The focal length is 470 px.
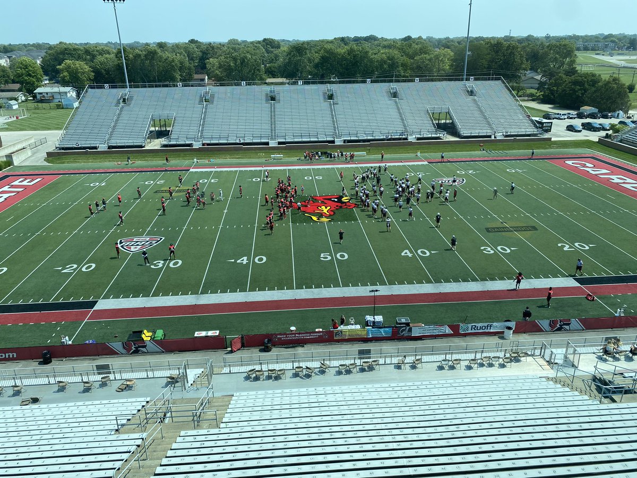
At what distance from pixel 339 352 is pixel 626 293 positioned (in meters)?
16.2

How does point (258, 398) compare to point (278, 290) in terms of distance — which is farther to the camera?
point (278, 290)

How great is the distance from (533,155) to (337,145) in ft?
74.9

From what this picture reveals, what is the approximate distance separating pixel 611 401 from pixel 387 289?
12065mm

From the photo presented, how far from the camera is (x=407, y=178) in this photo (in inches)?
1660

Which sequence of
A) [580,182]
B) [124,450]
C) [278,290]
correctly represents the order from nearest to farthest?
[124,450]
[278,290]
[580,182]

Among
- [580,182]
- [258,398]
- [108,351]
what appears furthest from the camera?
[580,182]

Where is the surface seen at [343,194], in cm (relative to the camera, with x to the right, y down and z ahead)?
(219, -390, 4056)

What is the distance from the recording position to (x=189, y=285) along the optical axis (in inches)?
1037

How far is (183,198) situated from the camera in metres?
40.2

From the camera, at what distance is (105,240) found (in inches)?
1262

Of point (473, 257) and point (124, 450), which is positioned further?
point (473, 257)

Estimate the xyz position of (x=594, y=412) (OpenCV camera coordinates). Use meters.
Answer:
(7.91, 4.98, 13.39)

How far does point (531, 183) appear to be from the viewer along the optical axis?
1676 inches

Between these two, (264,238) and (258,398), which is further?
(264,238)

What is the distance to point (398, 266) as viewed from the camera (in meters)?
28.1

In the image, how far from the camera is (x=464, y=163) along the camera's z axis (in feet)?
163

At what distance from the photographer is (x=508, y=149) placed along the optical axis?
55875 mm

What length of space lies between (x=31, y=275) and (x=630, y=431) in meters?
29.4

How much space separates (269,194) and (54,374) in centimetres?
2509

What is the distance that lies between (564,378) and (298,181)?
30698 mm

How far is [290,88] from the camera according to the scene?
70.9 metres

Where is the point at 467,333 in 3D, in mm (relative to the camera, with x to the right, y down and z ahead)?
(6789, 4320, 21297)
